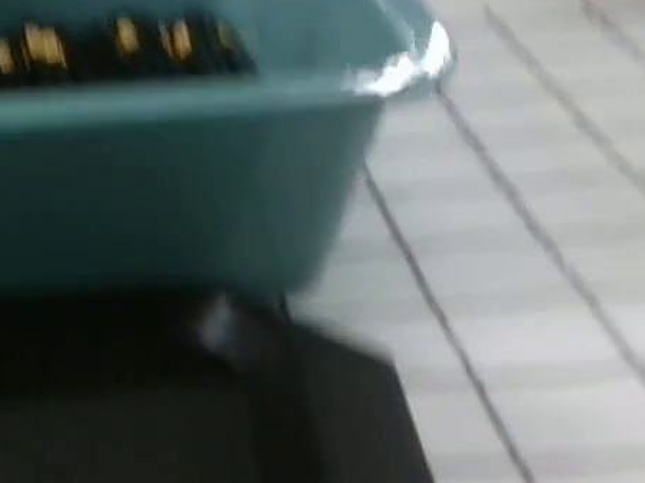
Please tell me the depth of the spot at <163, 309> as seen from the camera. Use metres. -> about 0.410 metres
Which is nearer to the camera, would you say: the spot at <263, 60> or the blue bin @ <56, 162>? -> the blue bin @ <56, 162>
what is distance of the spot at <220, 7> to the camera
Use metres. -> about 0.625 metres
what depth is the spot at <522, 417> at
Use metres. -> about 0.402 metres
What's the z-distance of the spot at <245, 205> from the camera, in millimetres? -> about 397 millimetres
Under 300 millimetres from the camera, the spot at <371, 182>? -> no
